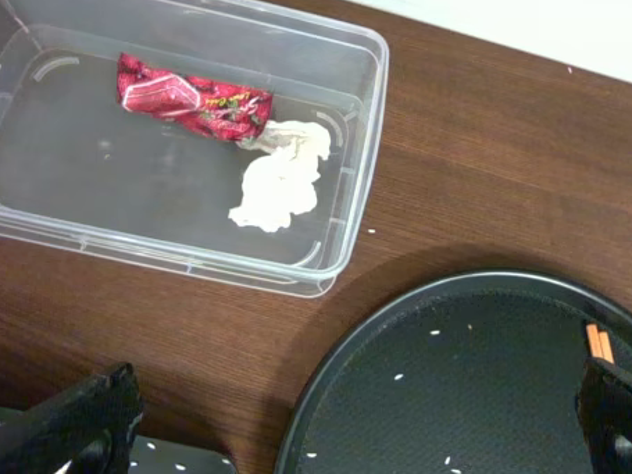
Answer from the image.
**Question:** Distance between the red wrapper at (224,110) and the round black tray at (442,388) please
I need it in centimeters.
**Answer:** I get 29.1 centimeters.

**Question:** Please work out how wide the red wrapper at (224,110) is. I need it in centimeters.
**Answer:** Probably around 4.4 centimeters.

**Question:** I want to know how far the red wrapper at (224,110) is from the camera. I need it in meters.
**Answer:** Estimated at 0.380 meters.

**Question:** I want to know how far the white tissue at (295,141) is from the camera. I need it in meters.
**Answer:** Roughly 0.372 meters.

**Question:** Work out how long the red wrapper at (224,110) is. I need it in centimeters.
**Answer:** Roughly 13.3 centimeters at its longest.

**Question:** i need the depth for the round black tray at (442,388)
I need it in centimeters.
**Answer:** About 35.9 centimeters.

